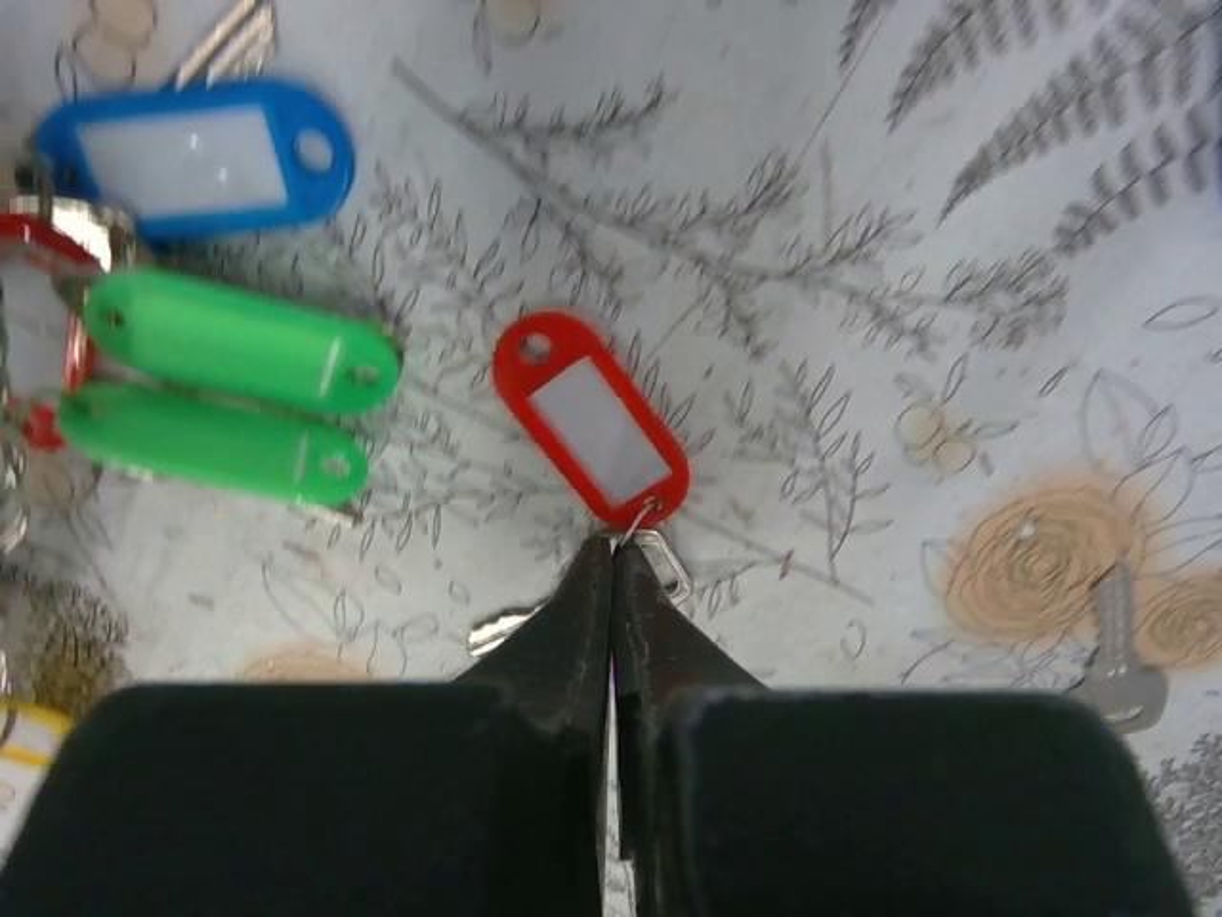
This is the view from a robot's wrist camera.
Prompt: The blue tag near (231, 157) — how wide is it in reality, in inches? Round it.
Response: Around 1 inch across.

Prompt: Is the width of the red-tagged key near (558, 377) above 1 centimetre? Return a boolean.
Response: True

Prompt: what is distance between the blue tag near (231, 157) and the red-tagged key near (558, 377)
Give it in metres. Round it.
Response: Around 0.06 metres.

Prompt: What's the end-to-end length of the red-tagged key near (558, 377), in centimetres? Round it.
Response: It comes to about 5 centimetres.

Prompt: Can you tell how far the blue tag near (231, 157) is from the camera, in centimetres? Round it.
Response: 12 centimetres.

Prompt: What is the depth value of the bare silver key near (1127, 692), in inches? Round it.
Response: It's roughly 7 inches from the lens.

